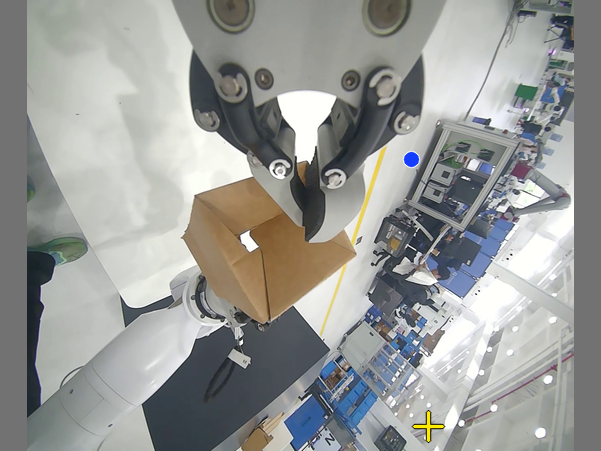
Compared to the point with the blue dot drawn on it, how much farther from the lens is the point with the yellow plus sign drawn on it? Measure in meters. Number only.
2.3
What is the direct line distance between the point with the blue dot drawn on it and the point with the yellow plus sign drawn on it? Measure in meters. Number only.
6.8
